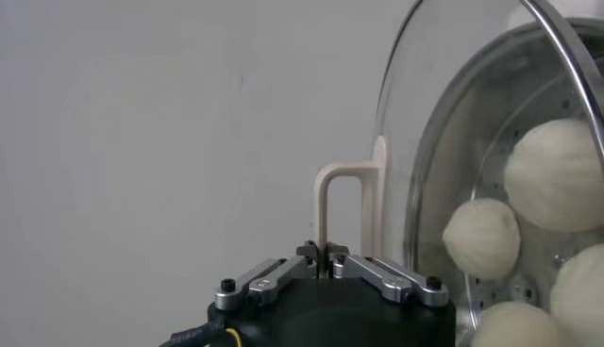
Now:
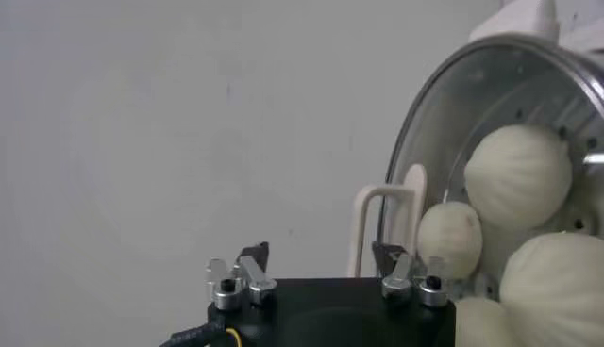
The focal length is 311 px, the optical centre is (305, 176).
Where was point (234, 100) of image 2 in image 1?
[247, 94]
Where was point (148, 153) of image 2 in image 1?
[163, 152]
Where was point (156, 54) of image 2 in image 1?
[165, 50]
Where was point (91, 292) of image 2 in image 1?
[116, 291]
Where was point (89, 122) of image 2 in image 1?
[103, 123]
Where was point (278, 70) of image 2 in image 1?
[292, 60]
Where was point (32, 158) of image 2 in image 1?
[51, 162]
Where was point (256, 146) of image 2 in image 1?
[271, 141]
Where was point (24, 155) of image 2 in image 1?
[43, 158]
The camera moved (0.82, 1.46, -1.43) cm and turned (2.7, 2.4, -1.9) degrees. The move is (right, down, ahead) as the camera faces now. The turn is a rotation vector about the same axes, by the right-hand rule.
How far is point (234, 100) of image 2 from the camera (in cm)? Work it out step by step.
In image 1: (247, 94)
Lens distortion: small
Corrected for the turn = (247, 94) rotated by (-2.7, -2.4, 1.9) degrees = (237, 107)
Shift in y = 107 - 100 = 7 px, too small to triangulate
Depth ≈ 52.4 cm
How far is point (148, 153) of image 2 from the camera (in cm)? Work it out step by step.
In image 1: (163, 152)
Lens distortion: small
Corrected for the turn = (163, 152) rotated by (-2.7, -2.4, 1.9) degrees = (148, 161)
Shift in y = 161 - 153 = 8 px, too small to triangulate
Depth ≈ 52.3 cm
